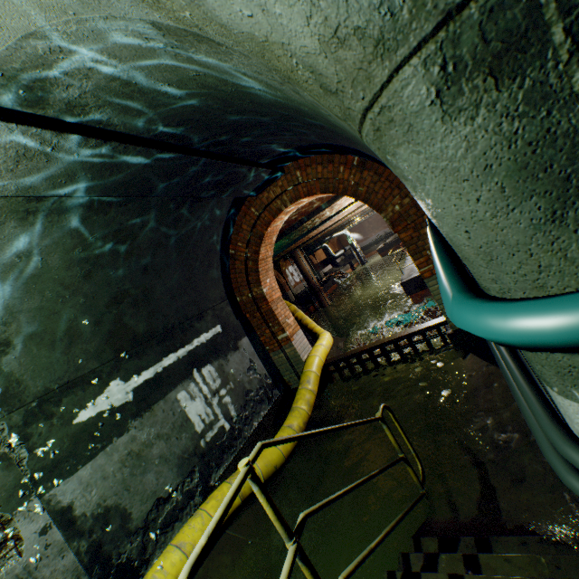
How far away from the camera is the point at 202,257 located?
5.78 meters

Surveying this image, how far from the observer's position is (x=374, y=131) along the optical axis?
0.73m

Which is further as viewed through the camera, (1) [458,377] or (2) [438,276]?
(1) [458,377]

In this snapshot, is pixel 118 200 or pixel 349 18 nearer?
pixel 349 18

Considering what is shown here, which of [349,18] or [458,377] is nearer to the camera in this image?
[349,18]

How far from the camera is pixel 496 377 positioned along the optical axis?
12.8ft

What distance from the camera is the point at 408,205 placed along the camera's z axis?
4914mm

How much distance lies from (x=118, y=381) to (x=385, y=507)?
3899 mm

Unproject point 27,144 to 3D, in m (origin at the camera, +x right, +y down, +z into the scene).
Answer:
(-1.87, -1.04, 2.06)

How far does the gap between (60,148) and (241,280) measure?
462 cm

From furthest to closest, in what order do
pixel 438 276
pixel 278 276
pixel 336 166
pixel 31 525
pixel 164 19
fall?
pixel 278 276 > pixel 336 166 > pixel 31 525 > pixel 438 276 > pixel 164 19

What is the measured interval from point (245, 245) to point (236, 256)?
359 millimetres

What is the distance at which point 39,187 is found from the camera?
2.51 m

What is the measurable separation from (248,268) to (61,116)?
15.5ft

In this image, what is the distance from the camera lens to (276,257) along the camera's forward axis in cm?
2281

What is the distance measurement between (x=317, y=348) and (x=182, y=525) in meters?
4.11

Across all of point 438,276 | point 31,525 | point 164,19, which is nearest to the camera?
point 164,19

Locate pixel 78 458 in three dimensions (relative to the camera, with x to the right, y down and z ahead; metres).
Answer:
(-2.54, 2.03, 3.48)

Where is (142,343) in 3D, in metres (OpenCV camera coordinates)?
(-2.34, 0.86, 4.61)

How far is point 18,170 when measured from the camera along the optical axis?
2227 millimetres

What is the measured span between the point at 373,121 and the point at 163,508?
16.7 ft

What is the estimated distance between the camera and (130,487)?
3.78 meters

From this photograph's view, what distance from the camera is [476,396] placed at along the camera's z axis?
13.1 ft
